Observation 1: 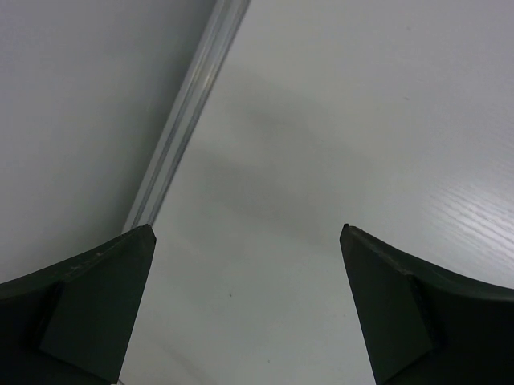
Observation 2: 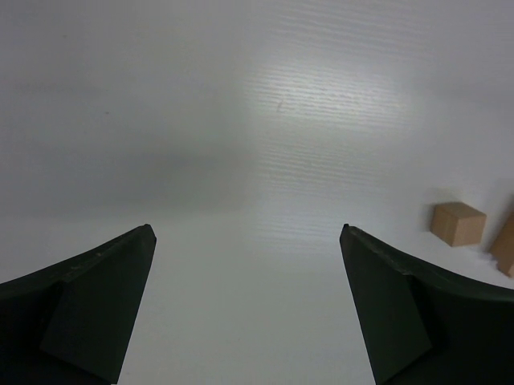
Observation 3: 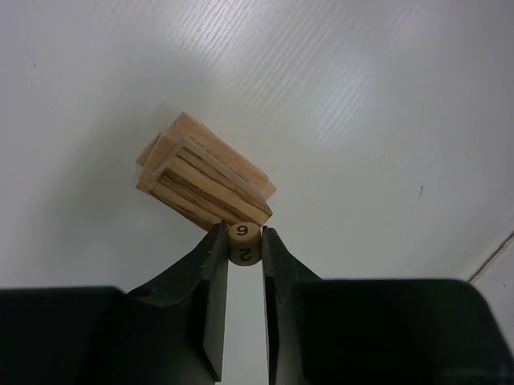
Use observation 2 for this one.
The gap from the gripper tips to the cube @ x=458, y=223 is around 22 cm.
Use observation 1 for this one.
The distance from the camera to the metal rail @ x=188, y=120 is 33 cm.
